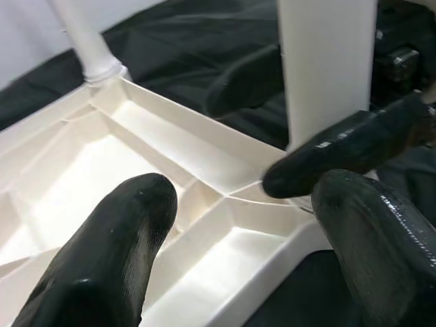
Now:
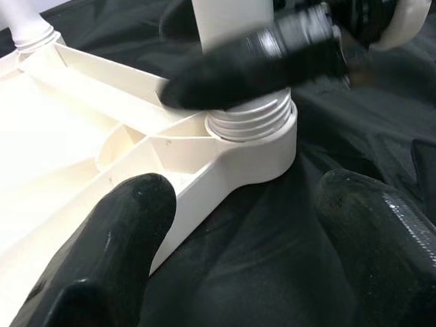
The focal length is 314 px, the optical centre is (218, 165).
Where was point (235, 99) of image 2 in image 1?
moved
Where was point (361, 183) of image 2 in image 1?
on the gripper
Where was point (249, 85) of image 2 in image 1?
moved
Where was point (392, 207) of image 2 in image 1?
on the gripper
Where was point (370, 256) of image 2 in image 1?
on the gripper
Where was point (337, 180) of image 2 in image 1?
on the gripper
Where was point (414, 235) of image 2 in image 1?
on the gripper
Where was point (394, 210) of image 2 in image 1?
on the gripper
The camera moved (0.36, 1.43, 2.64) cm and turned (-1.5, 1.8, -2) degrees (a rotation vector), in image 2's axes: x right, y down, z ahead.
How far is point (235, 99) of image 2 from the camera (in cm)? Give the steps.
Same point in image 1: it moved, so can't triangulate
Depth ≈ 12.7 cm
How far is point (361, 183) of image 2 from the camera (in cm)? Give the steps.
Same point in image 1: it moves with the camera, so can't triangulate
Depth ≈ 7.8 cm
